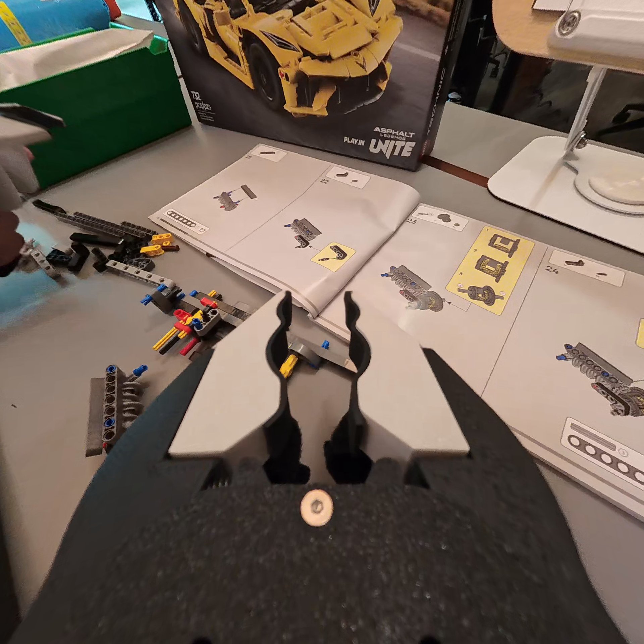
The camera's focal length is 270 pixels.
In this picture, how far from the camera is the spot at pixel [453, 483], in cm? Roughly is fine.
6 cm.
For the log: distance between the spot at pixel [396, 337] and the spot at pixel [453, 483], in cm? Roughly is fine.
The distance is about 5 cm.
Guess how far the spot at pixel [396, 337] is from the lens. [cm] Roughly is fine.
About 10 cm.
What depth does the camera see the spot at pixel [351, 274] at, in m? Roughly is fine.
Roughly 0.24 m from the viewpoint.
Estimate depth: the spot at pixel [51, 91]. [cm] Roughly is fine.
Looks like 33 cm.
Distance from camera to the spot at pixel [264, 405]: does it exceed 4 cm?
Yes
